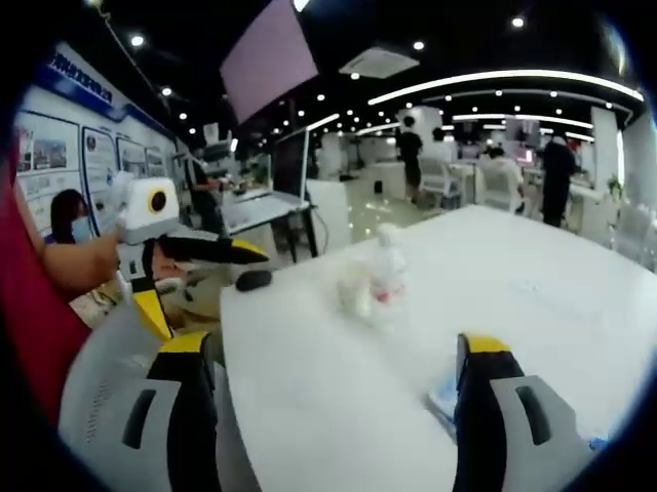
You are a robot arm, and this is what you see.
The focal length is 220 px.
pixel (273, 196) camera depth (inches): 36.1
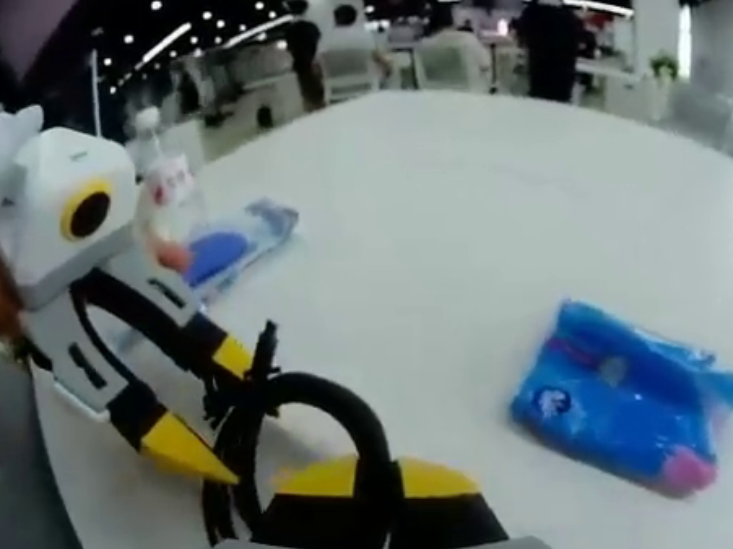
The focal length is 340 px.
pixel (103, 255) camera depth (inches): 5.5
